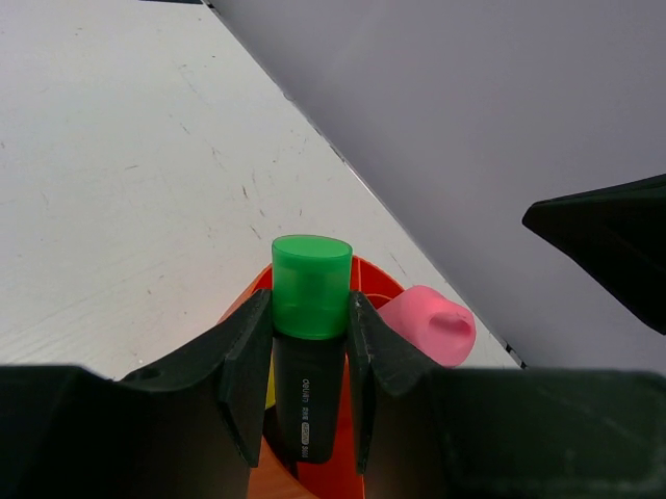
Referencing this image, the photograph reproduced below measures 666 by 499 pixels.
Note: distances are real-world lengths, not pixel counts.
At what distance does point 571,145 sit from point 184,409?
48.1 centimetres

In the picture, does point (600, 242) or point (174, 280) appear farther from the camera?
point (174, 280)

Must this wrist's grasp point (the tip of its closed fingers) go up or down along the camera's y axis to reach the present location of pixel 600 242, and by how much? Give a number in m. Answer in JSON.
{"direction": "up", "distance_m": 0.022}

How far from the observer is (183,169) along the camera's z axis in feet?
1.16

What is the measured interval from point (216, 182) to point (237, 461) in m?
0.31

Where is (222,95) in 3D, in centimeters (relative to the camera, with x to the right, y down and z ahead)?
(-11.0, -16.9, 43.4)

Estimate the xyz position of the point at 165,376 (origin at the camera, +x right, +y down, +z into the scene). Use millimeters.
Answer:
(-27, 21, 70)

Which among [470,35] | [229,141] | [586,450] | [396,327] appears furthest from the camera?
[470,35]

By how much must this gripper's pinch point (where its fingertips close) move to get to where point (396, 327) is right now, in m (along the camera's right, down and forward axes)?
(0.038, 0.017, 0.035)

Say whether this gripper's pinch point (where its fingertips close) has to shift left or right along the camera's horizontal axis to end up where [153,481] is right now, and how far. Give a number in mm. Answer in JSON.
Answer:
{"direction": "left", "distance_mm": 18}

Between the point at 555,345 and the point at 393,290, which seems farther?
the point at 555,345

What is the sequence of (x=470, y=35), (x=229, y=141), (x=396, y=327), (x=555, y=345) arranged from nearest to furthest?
(x=396, y=327) < (x=229, y=141) < (x=470, y=35) < (x=555, y=345)

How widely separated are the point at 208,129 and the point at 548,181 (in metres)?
0.37

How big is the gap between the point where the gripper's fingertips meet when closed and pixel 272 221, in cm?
23.9

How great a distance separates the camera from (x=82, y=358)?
0.23m

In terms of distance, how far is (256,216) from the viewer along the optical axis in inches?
14.64

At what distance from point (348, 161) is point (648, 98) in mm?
318

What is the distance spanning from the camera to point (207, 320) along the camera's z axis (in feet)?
0.96

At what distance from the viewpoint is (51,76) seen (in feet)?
1.06

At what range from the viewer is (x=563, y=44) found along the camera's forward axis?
0.39 meters

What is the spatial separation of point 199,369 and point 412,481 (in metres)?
0.04

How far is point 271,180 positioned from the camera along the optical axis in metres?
0.41

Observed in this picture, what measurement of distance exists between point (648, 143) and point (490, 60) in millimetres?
174

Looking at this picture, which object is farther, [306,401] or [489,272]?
[489,272]

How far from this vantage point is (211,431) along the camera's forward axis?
2.70 inches

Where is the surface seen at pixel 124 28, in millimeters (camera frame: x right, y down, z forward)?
(-200, -224, 402)

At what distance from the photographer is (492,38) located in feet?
1.38
